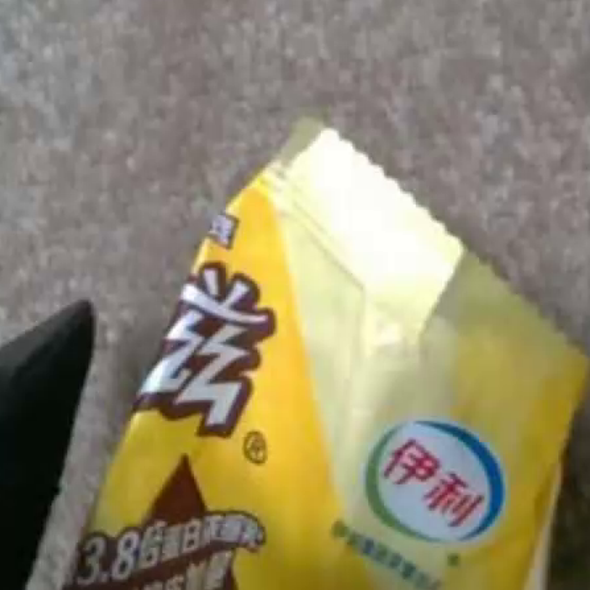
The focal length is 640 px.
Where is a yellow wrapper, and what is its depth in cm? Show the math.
Position in the image: (343, 473)
Endpoints: (122, 439), (557, 496)
Apparent span = sqrt((557 - 122)**2 + (496 - 439)**2) = 439 px
True span ~ 6.7 cm
Depth = focal length * true span / apparent span = 640 * 6.7 / 439 = 9.8 cm
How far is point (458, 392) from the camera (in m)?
0.097
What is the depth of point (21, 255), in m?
0.144
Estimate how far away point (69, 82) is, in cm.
14.6
